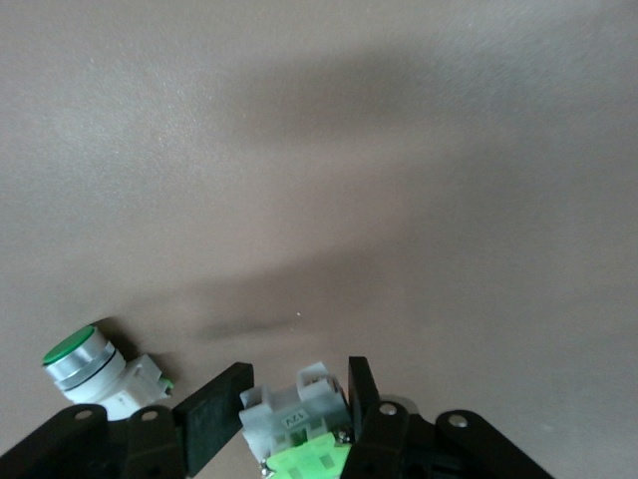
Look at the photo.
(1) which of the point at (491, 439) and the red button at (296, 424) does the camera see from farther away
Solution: red button at (296, 424)
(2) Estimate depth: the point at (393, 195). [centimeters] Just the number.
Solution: 18.4
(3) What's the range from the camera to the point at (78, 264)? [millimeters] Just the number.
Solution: 182
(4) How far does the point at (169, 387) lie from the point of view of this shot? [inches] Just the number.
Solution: 8.0
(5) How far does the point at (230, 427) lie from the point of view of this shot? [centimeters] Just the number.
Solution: 13.5
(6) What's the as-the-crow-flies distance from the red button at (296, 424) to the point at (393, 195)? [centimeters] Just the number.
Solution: 10.8
